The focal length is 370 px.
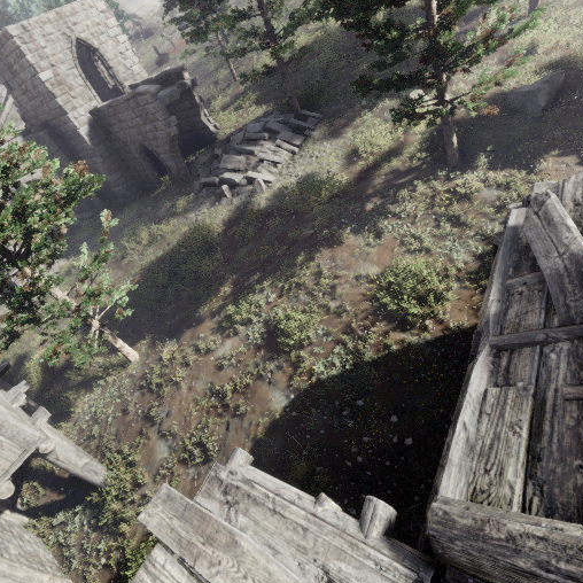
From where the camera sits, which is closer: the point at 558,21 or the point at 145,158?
the point at 558,21

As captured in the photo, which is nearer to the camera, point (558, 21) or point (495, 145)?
point (495, 145)

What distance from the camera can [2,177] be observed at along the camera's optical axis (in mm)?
8473

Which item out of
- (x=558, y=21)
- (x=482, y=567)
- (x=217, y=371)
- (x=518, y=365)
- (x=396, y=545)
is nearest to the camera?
(x=482, y=567)

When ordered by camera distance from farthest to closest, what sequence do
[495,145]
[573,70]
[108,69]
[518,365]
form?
[108,69] → [573,70] → [495,145] → [518,365]

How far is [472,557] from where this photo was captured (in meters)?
2.71

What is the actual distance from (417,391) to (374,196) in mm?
6473

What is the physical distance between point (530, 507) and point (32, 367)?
17384 mm

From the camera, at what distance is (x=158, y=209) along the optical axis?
757 inches

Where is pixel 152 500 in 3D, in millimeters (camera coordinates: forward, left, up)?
(4825, 1810, -2672)

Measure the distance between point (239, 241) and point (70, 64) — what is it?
14488mm

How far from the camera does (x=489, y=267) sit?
359 inches

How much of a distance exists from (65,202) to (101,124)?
13070mm

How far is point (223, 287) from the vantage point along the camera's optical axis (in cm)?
1213

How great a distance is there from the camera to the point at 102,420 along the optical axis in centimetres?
1175

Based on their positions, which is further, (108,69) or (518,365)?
(108,69)

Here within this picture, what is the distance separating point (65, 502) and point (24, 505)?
5.81ft

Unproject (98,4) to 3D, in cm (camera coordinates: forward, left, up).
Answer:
(1826, 1060, 1576)

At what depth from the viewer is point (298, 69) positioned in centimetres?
2171

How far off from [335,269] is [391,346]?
2920 mm

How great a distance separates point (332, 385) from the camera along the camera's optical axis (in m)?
8.68

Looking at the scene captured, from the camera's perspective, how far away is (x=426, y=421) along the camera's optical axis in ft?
24.7

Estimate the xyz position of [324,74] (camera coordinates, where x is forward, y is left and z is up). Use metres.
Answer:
(19.81, -1.79, 12.19)
